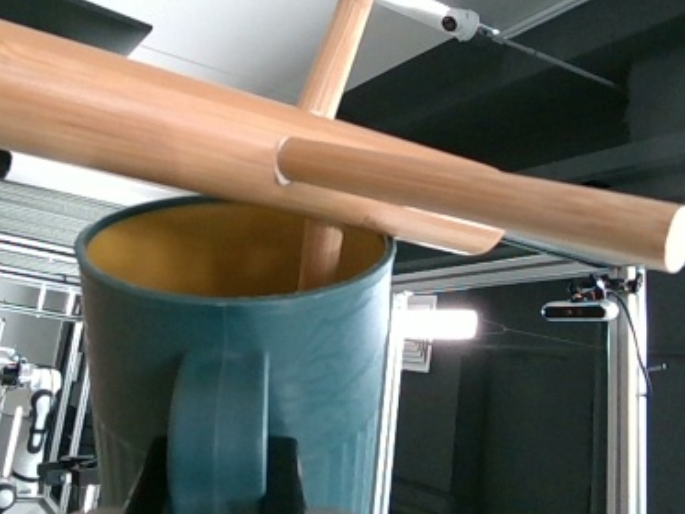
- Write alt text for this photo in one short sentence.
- A blue mug with a yellow inside hangs by a wooden rack in a robot lab.
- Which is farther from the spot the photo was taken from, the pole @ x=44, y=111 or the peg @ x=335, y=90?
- The peg.
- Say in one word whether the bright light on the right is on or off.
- On
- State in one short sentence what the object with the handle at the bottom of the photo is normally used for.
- It is normally used for holding drinks.
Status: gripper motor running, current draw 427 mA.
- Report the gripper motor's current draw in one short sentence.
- The gripper motor is drawing 427 mA.
